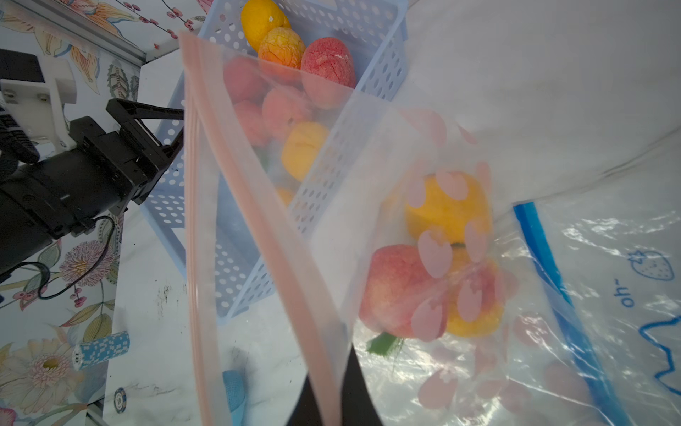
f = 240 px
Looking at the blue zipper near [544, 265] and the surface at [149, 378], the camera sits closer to the blue zipper near [544, 265].
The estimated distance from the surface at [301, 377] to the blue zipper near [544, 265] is 28 cm.
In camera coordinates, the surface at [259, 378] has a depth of 32 cm.
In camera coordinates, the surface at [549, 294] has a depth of 20 cm.
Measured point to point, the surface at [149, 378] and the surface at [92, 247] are 30 cm apart.
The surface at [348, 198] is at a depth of 28 cm.
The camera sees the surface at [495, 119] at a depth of 22 cm.
